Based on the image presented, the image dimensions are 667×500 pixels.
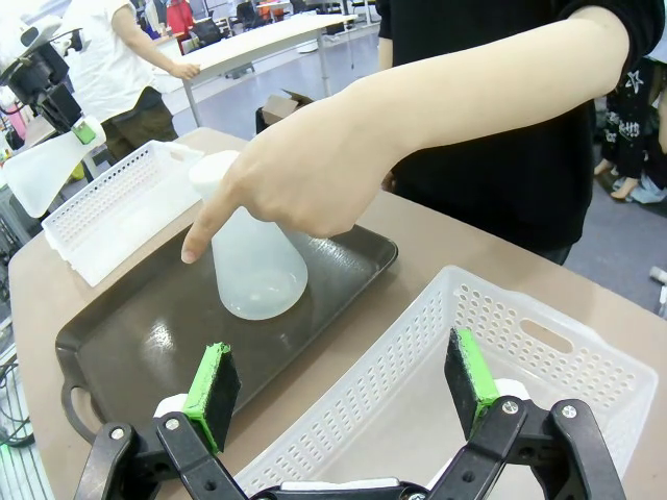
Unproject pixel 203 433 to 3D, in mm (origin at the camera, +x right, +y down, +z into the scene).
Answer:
(-39, 52, 101)

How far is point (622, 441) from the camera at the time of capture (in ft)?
0.637

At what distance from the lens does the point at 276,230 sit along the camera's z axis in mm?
373

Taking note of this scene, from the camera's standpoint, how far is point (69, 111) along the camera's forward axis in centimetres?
40.4

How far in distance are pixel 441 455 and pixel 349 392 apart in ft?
0.324

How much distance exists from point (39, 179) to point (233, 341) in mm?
385

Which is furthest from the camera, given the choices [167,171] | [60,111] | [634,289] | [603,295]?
[634,289]

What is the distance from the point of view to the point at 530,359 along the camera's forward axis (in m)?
0.300

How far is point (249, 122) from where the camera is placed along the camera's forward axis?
3099 millimetres

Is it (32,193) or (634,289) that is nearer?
(32,193)

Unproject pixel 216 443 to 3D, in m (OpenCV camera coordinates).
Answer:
(-0.037, 0.056, 0.103)

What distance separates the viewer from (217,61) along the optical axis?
157.4 centimetres

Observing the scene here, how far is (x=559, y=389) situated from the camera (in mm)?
287

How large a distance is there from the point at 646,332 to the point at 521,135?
275 millimetres

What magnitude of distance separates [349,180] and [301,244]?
0.279m

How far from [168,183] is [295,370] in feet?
1.237

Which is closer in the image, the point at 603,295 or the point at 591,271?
the point at 603,295

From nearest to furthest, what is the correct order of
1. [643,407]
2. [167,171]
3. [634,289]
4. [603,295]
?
[643,407] < [603,295] < [167,171] < [634,289]

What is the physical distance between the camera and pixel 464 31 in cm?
36.2

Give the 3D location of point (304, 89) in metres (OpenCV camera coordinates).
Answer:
(-0.300, -1.705, 3.491)

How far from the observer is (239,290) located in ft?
1.234

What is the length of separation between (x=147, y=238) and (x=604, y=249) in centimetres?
184.2

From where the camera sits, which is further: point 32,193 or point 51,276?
point 51,276
